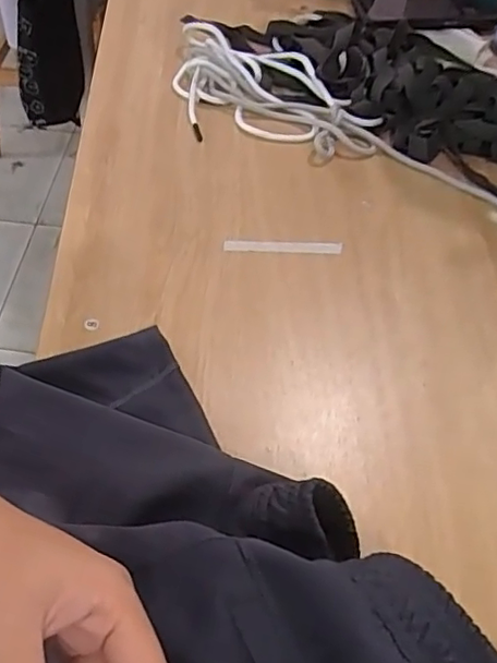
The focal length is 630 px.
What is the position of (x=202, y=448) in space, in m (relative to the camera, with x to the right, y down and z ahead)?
(-0.031, 0.076, 0.405)

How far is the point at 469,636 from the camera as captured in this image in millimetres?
305

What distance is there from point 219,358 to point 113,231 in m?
0.16

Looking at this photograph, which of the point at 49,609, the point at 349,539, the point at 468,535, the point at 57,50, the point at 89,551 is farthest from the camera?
the point at 57,50

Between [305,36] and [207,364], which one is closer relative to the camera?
[207,364]

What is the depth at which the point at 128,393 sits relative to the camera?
17.09 inches

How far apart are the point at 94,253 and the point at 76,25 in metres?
0.95

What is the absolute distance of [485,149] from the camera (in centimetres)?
63.6

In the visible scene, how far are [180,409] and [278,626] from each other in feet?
0.56

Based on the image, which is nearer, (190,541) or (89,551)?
(89,551)

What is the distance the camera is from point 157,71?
27.63 inches

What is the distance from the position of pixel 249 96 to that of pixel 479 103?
0.713 feet

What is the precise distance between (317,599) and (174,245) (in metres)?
0.33

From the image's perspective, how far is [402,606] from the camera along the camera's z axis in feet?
0.99

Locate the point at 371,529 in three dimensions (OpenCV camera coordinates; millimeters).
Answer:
(74, 125, 412)

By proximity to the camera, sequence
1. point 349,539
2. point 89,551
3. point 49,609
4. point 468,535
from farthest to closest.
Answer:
point 468,535, point 349,539, point 89,551, point 49,609

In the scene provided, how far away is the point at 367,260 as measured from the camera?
1.817 feet

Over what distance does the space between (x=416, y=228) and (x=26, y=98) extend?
0.99 metres

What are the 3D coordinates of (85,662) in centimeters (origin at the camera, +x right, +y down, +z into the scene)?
(-6.3, 12.7, 23.2)

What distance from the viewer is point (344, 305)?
1.709ft

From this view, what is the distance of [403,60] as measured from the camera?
666mm

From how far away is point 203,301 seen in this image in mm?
507

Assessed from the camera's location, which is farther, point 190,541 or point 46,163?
point 46,163
